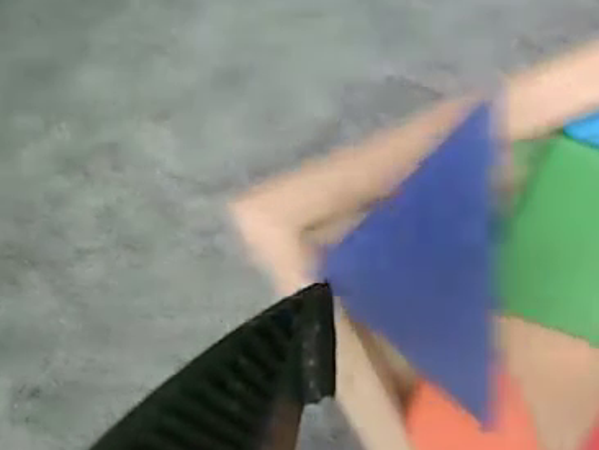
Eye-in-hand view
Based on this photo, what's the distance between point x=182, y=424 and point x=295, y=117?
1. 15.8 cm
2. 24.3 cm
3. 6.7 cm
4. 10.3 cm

3

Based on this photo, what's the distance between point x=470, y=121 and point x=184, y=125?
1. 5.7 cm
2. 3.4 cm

1

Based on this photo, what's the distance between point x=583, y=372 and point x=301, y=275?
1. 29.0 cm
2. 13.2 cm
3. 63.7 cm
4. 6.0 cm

4

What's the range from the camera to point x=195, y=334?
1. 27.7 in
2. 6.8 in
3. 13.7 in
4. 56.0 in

2

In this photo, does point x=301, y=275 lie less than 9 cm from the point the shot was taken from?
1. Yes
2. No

2

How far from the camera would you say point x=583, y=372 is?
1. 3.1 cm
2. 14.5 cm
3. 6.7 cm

2

